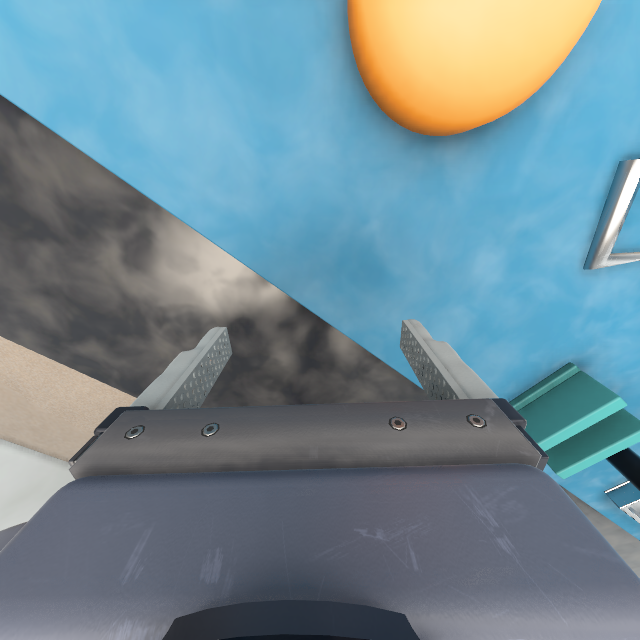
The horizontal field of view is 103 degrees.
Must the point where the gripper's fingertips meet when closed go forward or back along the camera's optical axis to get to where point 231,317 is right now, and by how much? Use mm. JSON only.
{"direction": "forward", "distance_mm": 65}

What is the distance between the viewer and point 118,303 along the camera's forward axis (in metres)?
0.221

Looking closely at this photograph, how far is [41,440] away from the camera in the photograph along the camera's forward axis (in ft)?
4.626

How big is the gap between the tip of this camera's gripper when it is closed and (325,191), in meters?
0.103

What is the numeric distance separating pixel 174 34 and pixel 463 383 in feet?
0.765

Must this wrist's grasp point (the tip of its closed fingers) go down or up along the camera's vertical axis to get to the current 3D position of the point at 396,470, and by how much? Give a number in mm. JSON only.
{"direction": "down", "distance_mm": 22}

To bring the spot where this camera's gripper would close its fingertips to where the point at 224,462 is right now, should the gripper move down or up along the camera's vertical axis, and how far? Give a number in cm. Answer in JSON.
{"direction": "down", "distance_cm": 2.2}

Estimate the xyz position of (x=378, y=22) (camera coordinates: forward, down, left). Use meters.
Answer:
(0.119, -0.141, -0.028)

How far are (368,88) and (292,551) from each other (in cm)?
21.0

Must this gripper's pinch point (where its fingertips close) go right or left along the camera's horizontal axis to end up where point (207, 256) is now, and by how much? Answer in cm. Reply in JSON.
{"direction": "left", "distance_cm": 8.7}

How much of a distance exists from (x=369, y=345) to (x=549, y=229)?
0.540 feet

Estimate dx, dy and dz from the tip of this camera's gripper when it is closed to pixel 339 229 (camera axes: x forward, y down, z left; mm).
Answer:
(26, -79, -18)

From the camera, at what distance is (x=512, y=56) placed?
11.8 cm

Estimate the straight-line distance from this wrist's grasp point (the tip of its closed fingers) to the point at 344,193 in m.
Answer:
0.104

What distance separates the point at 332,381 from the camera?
0.265 metres

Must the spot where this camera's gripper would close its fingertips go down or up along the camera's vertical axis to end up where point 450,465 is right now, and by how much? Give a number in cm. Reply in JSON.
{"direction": "down", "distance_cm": 2.2}

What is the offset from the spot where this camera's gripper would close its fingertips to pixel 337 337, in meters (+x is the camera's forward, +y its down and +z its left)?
(0.077, 0.006, -0.020)

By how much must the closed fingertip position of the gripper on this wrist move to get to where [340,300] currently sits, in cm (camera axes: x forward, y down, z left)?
(5.3, -2.8, -2.1)

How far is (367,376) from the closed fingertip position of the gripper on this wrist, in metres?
0.122

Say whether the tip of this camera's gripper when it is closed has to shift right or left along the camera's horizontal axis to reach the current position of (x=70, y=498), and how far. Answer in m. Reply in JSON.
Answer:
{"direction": "left", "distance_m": 0.048}
